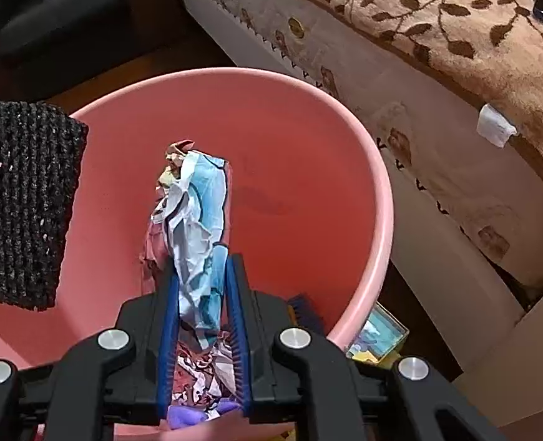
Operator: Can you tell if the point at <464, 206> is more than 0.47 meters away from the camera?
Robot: No.
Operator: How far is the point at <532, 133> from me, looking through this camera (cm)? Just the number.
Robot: 21.3
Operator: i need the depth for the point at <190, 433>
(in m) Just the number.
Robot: 0.103
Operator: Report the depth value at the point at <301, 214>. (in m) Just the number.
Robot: 0.275
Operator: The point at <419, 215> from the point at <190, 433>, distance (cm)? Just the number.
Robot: 40.5
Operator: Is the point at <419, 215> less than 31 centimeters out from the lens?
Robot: No.
